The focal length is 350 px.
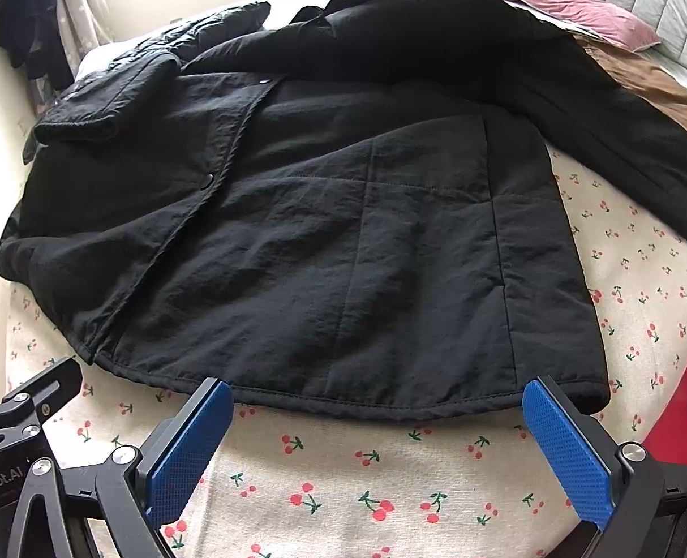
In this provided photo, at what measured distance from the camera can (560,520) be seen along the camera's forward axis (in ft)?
0.446

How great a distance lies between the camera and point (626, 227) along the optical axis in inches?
10.85

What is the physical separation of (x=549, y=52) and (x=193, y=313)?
0.506 meters

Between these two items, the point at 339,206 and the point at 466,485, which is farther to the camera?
the point at 339,206

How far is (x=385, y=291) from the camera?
214 millimetres

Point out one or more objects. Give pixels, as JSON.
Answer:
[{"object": "brown garment", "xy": [679, 108]}]

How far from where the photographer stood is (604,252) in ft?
0.840

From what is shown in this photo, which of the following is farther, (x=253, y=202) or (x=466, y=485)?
(x=253, y=202)

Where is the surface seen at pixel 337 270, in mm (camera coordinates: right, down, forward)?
(-4, -6, 229)

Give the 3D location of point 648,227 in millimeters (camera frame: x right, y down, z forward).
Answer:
(332, -57, 274)

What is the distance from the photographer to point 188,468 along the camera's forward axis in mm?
81

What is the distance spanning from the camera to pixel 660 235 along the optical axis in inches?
10.53

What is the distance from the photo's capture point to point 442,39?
327 mm

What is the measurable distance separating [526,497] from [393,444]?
8.4cm

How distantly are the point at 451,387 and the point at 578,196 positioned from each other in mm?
268

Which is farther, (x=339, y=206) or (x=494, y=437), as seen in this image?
(x=339, y=206)

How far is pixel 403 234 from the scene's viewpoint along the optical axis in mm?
243

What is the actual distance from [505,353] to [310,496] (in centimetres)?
13.0
